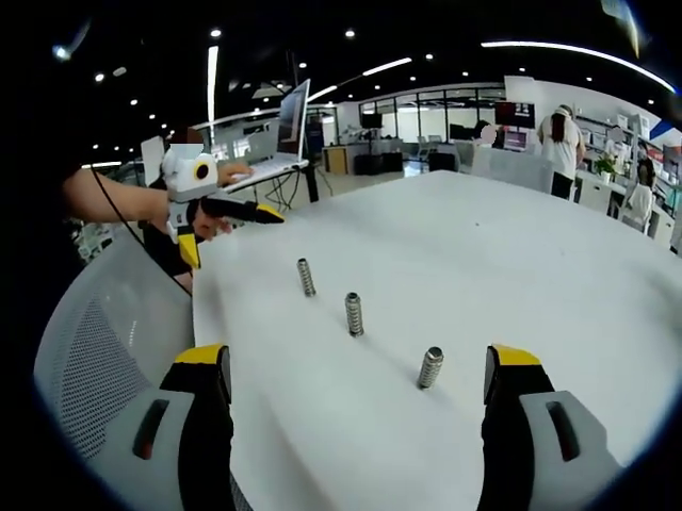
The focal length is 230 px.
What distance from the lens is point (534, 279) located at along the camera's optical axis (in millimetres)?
276

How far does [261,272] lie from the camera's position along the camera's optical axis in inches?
15.43

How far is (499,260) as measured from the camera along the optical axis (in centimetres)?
33.8

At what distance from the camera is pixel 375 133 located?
5113mm

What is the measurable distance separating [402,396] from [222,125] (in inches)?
255.77

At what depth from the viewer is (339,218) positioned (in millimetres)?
588

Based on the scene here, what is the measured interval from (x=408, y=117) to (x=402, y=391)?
255.21 inches

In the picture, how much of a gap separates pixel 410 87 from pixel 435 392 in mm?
6662

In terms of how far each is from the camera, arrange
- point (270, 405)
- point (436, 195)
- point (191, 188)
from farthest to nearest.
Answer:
point (436, 195), point (191, 188), point (270, 405)

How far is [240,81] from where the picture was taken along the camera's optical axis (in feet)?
12.246

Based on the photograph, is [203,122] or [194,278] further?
[203,122]

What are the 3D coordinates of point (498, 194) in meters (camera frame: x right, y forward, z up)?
(0.552, 0.696, 0.218)

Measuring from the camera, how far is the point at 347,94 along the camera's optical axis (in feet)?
17.239

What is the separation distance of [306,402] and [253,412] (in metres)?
0.055

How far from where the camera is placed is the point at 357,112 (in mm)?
5433

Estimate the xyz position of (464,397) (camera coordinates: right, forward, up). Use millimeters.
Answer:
(104, 156, -133)

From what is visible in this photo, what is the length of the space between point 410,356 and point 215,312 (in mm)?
285

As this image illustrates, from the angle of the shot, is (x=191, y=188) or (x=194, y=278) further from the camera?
(x=194, y=278)

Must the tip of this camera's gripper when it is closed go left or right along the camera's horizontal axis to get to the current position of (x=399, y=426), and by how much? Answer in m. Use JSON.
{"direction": "right", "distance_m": 0.037}

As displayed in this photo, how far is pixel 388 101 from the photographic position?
511.8cm

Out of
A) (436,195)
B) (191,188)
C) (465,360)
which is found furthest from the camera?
(436,195)

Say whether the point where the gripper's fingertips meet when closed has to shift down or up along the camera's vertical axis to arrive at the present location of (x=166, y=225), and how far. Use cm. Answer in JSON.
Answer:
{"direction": "up", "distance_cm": 9.7}

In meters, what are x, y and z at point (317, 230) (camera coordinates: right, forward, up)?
(-0.080, 0.536, 0.053)

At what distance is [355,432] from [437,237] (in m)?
0.382

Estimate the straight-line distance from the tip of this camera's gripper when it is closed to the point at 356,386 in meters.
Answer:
0.091

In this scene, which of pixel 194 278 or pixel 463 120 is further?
pixel 463 120

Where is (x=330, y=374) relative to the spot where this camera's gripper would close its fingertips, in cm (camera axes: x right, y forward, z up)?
(-2.4, 7.8, -6.1)
